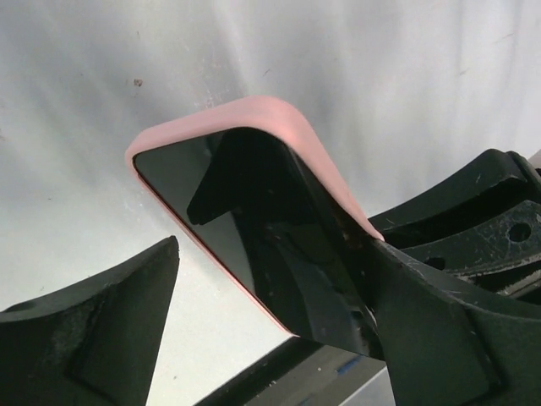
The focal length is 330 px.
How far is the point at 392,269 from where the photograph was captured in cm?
11.1

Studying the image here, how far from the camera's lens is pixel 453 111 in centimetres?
29.8

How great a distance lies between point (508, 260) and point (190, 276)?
0.179m

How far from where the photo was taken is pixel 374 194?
0.286 metres

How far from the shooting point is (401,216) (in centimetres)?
16.0

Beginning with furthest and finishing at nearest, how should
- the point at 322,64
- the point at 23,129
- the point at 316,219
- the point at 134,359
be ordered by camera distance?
the point at 322,64, the point at 23,129, the point at 316,219, the point at 134,359

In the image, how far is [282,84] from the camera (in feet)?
0.670

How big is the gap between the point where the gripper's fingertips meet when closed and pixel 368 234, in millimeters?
45

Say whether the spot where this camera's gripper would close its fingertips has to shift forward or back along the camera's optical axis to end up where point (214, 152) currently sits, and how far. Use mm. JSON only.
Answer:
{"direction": "back", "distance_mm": 37}

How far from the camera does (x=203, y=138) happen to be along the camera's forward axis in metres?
0.109

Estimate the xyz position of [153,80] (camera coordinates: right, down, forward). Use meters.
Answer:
(-0.060, -0.061, 0.168)

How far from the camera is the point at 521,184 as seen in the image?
134 millimetres

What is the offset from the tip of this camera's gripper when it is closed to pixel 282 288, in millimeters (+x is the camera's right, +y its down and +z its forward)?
(8, 27, 16)

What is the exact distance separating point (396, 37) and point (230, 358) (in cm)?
28.2

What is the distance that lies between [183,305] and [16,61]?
0.167 meters

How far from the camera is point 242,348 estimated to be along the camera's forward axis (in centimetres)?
27.6

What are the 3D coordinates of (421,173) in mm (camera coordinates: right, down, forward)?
(143, -25, 309)

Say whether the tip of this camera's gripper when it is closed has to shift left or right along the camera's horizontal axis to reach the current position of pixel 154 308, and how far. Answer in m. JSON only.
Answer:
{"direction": "left", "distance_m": 0.040}

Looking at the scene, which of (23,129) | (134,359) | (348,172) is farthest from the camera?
(348,172)

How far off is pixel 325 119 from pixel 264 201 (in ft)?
0.417

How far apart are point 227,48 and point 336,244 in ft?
0.401

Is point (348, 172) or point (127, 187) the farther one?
point (348, 172)

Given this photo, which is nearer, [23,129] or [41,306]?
[41,306]

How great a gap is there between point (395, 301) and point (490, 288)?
48 mm

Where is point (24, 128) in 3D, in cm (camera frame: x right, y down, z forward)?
(-11.2, -3.2, 14.9)

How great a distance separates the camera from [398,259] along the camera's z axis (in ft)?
0.361

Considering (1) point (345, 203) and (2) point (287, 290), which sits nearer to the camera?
(1) point (345, 203)
